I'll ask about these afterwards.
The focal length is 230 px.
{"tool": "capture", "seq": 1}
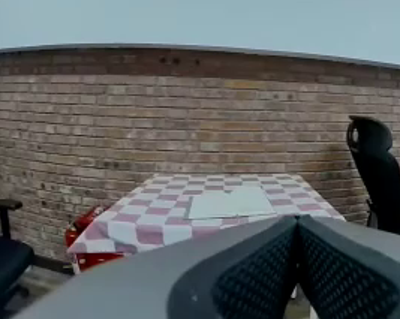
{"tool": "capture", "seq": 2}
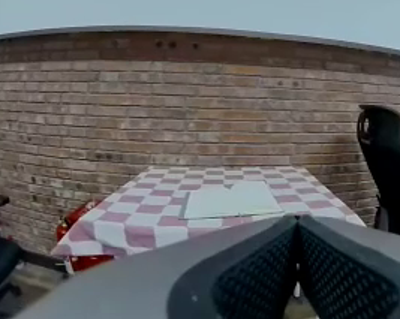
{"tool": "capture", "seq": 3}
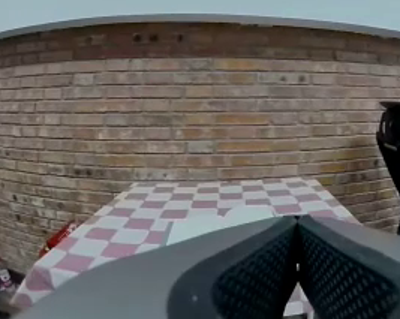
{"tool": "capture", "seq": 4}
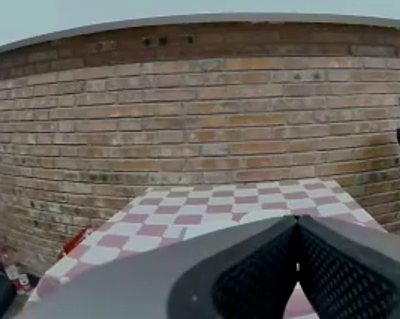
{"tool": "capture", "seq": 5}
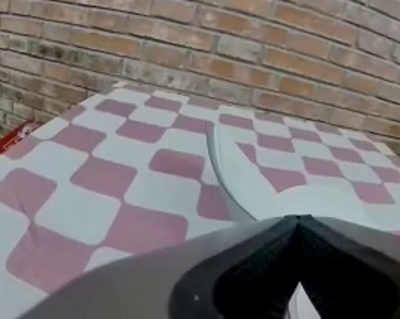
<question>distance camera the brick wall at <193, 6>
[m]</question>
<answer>0.49 m</answer>
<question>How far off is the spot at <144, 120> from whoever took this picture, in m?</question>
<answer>0.48 m</answer>
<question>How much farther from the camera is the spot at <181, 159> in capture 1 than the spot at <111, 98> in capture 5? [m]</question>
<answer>0.77 m</answer>
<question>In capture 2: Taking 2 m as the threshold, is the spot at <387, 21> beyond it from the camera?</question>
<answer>no</answer>
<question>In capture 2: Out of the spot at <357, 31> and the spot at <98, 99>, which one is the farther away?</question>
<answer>the spot at <98, 99></answer>
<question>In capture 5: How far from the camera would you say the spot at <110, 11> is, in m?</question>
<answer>0.55 m</answer>
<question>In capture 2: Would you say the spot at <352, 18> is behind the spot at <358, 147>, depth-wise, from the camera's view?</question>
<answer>no</answer>
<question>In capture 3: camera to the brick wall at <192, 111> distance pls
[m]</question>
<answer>0.97 m</answer>
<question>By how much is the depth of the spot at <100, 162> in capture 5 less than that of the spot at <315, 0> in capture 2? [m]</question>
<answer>0.45 m</answer>
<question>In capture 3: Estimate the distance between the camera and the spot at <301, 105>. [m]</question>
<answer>0.88 m</answer>
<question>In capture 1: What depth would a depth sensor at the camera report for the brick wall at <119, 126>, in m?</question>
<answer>1.34 m</answer>
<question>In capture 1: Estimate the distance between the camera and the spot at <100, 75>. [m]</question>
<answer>1.31 m</answer>
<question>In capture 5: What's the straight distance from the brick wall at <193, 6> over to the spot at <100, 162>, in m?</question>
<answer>0.41 m</answer>
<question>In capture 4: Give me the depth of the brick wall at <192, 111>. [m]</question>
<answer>0.96 m</answer>
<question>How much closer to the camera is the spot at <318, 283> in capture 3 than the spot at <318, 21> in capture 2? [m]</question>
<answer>0.76 m</answer>
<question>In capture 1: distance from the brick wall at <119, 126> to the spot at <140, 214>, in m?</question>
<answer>0.68 m</answer>
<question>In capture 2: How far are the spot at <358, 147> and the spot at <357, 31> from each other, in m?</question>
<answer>0.66 m</answer>
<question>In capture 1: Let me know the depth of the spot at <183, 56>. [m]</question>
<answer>1.21 m</answer>
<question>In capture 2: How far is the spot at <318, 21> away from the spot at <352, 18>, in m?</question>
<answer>0.20 m</answer>
